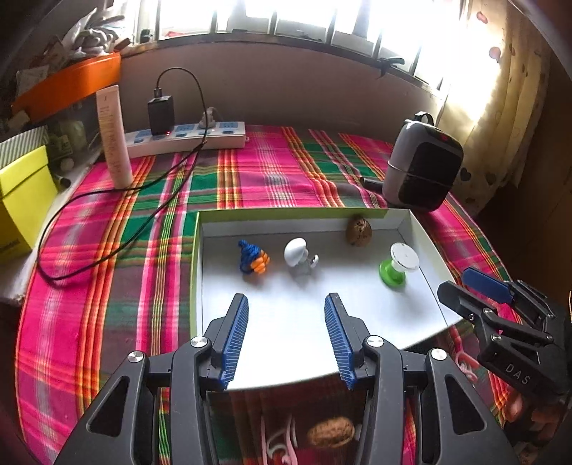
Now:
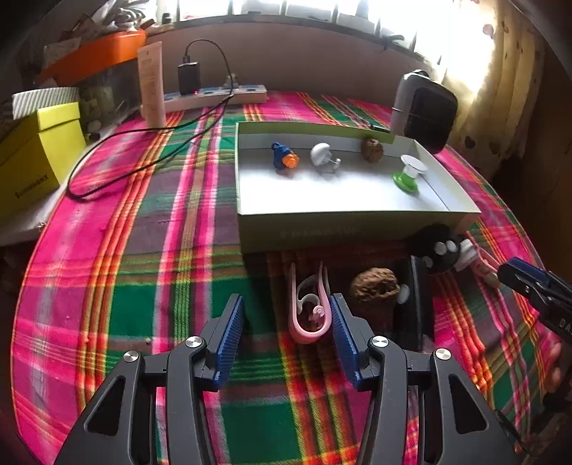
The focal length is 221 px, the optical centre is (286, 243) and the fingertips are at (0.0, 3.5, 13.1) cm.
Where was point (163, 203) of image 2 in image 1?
[126, 315]
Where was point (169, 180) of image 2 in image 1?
[130, 280]
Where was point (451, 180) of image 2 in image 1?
[443, 265]
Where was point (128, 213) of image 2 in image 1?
[96, 320]
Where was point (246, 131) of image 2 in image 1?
[212, 219]
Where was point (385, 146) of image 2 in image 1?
[375, 223]
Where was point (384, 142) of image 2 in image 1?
[374, 218]
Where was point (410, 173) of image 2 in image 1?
[398, 268]
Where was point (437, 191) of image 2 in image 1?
[428, 276]
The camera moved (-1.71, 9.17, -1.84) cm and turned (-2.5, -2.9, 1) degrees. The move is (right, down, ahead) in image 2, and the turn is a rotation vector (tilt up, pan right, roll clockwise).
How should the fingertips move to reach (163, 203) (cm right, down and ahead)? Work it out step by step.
In image 1: (126, 315)
Lens distortion: too large to triangulate
Depth ≈ 17.1 cm
Right of the camera ≈ -10.8 cm
Down from the camera ≈ -3.5 cm
Offset = (right, down, depth) − fingertips = (-10.8, -3.5, 17.1) − (0.0, 3.5, 13.1) = (-10.8, -7.0, 4.0) cm
Between the fingers? no
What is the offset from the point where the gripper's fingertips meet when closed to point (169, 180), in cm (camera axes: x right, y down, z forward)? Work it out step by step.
In image 1: (130, 280)
Lens distortion: too large to triangulate
Depth ≈ 19.1 cm
Right of the camera ≈ -11.6 cm
Down from the camera ≈ -6.3 cm
Offset = (right, down, depth) − fingertips = (-11.6, -6.3, 19.1) − (0.0, 3.5, 13.1) = (-11.6, -9.8, 6.0) cm
Between the fingers? no
